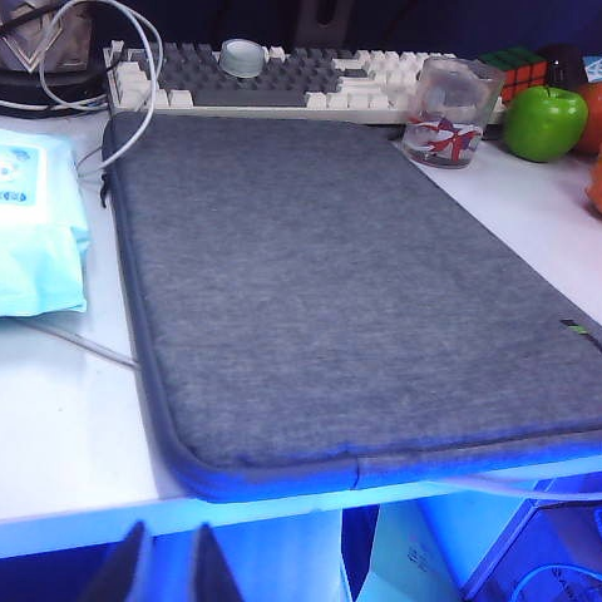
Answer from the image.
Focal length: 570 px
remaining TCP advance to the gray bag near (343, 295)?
228 mm
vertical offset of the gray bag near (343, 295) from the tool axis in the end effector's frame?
77 mm down
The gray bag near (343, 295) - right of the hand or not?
yes
